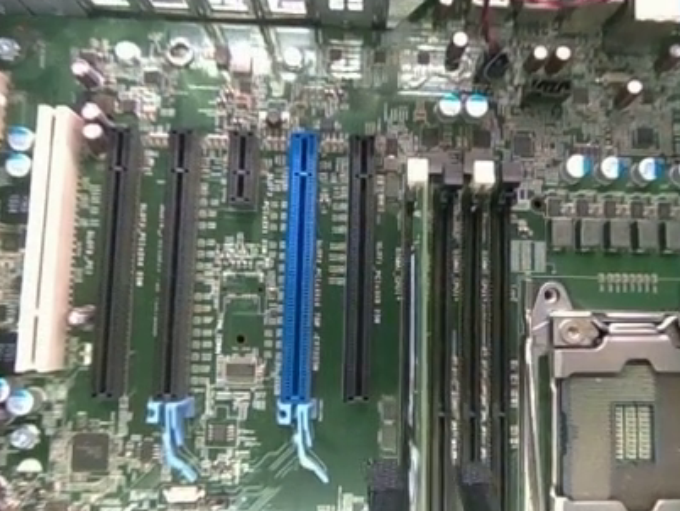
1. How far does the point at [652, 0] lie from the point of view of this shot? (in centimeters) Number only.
21.1
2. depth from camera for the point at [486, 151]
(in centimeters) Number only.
23.6
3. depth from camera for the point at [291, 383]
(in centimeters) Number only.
22.2
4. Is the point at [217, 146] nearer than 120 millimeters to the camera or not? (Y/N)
N
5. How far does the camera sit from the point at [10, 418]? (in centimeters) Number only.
22.8
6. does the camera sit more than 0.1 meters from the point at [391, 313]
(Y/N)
Y
